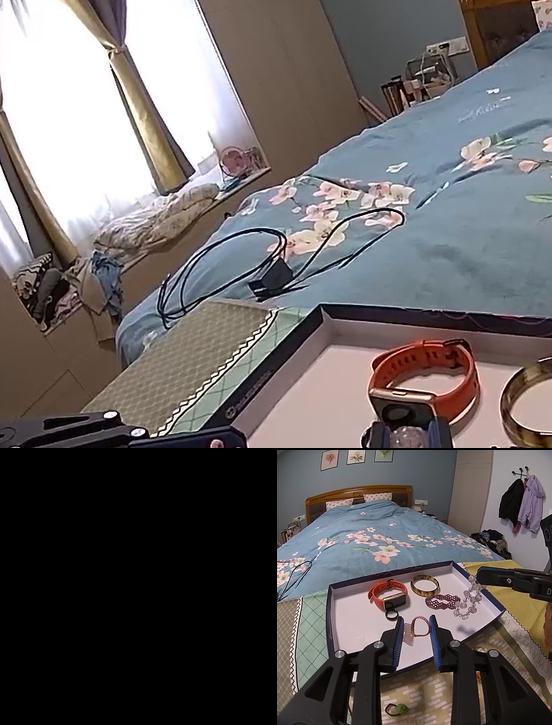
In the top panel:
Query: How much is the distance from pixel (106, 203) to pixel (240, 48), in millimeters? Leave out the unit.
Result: 1075
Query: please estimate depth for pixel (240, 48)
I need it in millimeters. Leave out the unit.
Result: 2512
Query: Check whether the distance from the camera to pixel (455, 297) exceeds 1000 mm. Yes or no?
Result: no
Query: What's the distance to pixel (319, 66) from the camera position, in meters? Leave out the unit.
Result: 2.816
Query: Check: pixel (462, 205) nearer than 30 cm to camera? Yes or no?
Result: no
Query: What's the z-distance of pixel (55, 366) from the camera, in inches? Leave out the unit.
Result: 75.7
